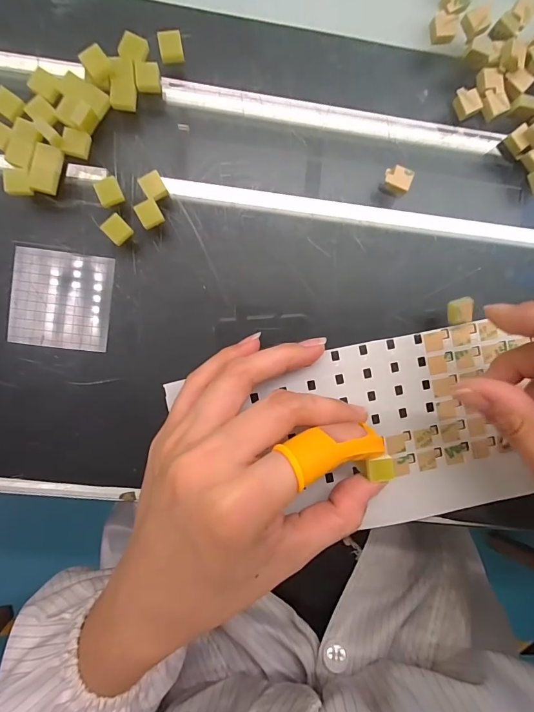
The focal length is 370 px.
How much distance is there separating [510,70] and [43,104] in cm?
22.2

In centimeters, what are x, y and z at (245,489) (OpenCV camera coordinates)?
(-0.7, 4.6, 12.5)

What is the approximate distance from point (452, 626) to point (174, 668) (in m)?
0.214

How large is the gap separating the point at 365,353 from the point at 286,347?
45 mm

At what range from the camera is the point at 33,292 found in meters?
2.144

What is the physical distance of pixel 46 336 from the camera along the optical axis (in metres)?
2.257

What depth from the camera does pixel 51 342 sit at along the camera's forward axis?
2280mm

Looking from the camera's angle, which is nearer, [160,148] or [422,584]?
[422,584]

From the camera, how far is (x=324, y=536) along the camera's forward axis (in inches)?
6.06

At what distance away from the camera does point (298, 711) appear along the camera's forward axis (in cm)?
18.3

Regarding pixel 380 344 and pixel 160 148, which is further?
pixel 160 148

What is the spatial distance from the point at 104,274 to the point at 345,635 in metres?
2.377

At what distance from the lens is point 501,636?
320 millimetres

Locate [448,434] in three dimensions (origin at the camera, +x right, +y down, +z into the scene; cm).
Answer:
(9.4, 4.0, 18.9)

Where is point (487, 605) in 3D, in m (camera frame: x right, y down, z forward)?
(0.202, 0.230, 0.338)

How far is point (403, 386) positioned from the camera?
0.614ft

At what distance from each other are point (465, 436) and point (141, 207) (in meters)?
0.196

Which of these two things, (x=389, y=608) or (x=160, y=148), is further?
(x=160, y=148)

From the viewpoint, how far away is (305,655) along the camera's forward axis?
0.276 m

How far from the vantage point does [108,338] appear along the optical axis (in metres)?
2.344

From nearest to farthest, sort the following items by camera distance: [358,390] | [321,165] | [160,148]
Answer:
[358,390]
[160,148]
[321,165]

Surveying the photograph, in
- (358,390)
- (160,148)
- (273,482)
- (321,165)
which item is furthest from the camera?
(321,165)
